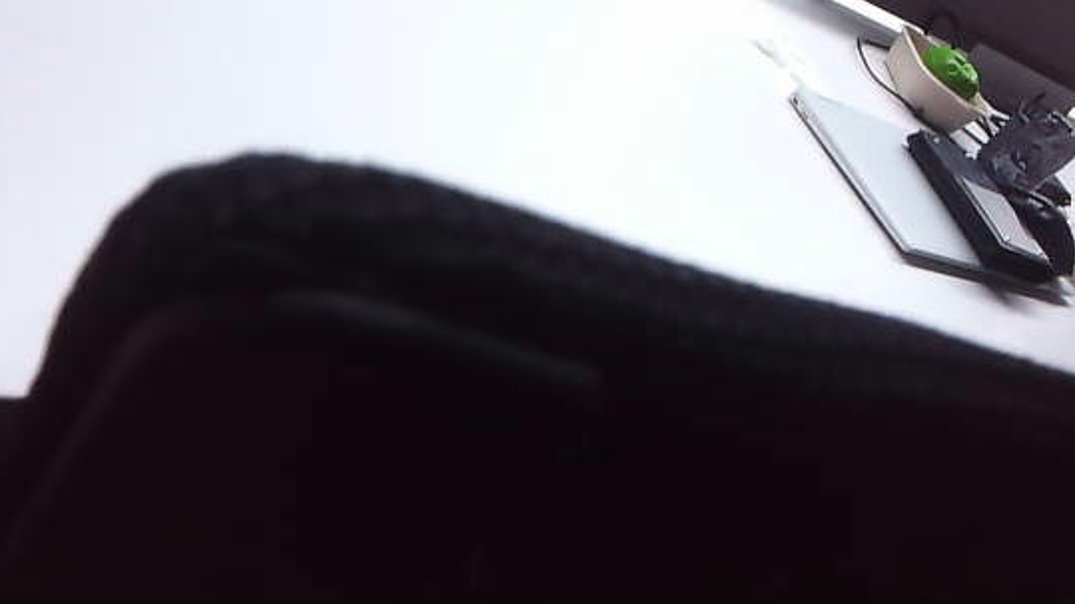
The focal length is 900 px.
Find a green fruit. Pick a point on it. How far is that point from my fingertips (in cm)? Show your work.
Where the fingertips would meet: pixel (478, 556), depth: about 9.5 cm
Green fruit: pixel (946, 62), depth: about 120.4 cm
Forward = object depth - fingertip depth = 120.4 - 9.5 = 110.9 cm
Right of the fingertips: about 51.1 cm
Down from the fingertips: about -21.2 cm
Distance = sqrt(forward^2 + right^2 + down^2) = sqrt(110.9^2 + 51.1^2 + (-21.2)^2) = 123.9 cm
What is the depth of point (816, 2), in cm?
131.7
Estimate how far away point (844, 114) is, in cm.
96.2
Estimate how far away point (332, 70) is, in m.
0.50
